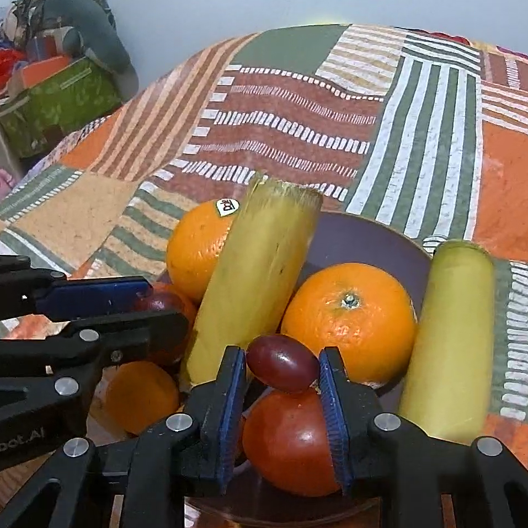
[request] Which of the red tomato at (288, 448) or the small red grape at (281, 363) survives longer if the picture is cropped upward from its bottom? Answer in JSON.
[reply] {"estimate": "the small red grape"}
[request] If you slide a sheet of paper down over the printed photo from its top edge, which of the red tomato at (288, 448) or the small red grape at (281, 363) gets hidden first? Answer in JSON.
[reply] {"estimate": "the small red grape"}
